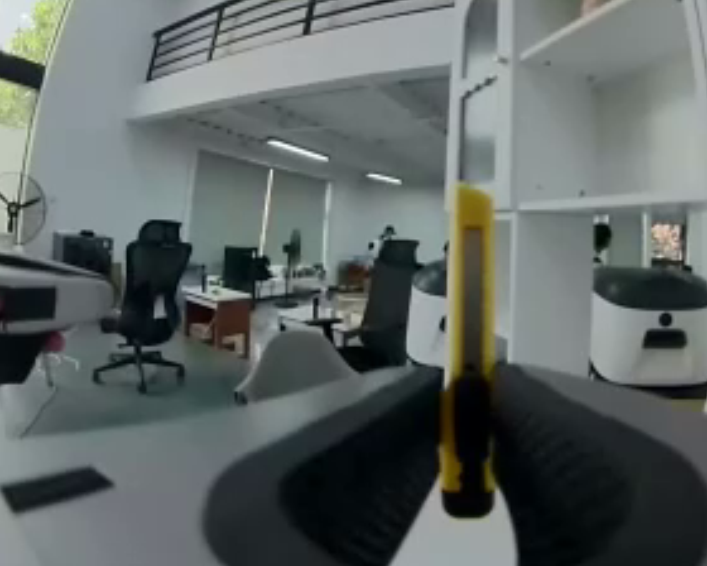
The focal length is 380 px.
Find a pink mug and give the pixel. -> Not in view
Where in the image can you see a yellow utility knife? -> (463,307)
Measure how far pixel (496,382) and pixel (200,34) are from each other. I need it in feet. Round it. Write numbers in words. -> Seventeen feet
